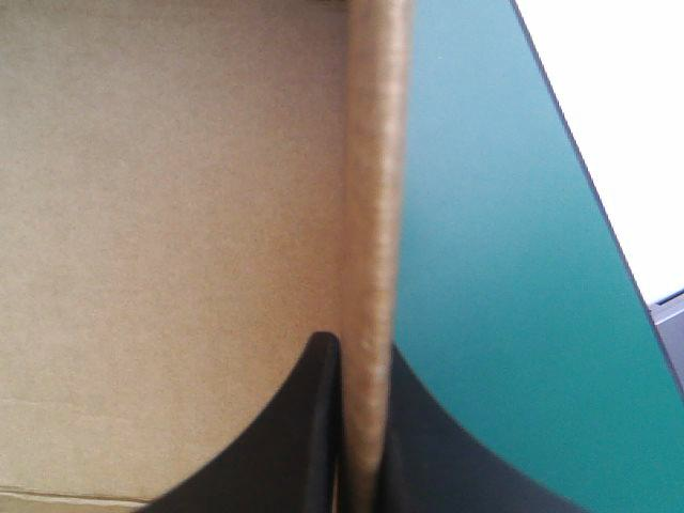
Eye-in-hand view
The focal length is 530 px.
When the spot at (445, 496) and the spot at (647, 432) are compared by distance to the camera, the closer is the spot at (445, 496).
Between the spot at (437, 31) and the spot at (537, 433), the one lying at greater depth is the spot at (537, 433).
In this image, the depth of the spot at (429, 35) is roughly 0.21 m.
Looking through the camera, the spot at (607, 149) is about 0.23 m away.
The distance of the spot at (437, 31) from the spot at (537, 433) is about 0.18 m.
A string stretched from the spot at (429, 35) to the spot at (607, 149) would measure 0.10 m.
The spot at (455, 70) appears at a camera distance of 0.21 m.
